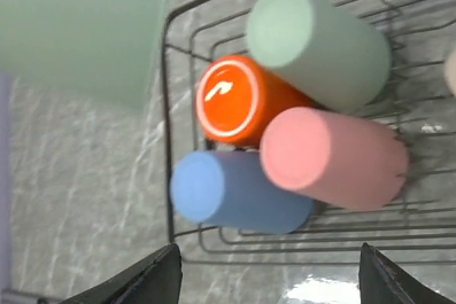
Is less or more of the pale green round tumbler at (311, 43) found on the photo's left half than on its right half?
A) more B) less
B

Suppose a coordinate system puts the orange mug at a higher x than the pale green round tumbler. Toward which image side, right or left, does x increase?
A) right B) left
B

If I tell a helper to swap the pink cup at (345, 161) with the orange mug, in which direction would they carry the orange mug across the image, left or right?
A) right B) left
A

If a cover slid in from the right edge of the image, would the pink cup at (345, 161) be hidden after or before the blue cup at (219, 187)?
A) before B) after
A

